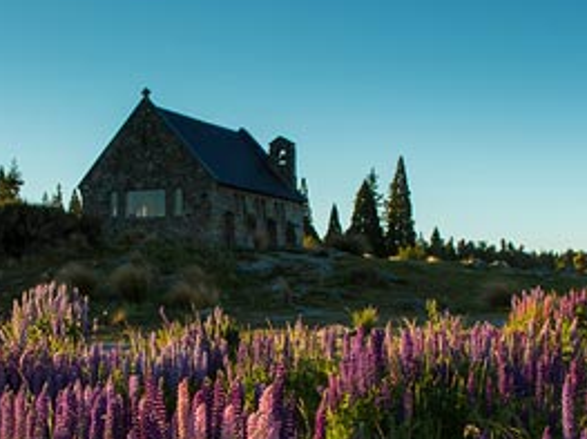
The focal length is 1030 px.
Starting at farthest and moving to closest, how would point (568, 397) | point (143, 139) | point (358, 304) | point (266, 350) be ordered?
point (143, 139), point (358, 304), point (266, 350), point (568, 397)

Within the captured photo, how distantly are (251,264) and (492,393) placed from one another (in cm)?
1819

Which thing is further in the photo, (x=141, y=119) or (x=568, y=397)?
(x=141, y=119)

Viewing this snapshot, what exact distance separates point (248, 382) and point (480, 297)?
543 inches

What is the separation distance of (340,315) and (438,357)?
33.0 ft

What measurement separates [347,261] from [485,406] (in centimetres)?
2016

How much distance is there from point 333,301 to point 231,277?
315 cm

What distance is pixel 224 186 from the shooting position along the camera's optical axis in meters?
47.5

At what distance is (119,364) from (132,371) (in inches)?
27.0

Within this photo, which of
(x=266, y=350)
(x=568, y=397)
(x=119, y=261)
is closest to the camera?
(x=568, y=397)

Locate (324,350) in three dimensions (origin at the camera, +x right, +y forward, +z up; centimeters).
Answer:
(22, 755, -95)

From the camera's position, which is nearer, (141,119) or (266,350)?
(266,350)

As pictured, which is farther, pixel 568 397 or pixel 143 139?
pixel 143 139

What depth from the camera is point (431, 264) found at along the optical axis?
1197 inches

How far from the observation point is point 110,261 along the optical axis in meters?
23.5

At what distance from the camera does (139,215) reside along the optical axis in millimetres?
48806

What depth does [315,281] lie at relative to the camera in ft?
70.9

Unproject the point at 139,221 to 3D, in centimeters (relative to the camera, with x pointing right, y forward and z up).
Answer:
(-731, 4871, -11)

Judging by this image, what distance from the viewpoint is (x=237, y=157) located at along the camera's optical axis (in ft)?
176

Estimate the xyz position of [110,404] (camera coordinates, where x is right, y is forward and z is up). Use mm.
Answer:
(-778, 4343, -791)

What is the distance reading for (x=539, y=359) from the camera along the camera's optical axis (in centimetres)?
638

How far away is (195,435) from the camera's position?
389 cm

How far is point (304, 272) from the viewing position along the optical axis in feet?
74.2
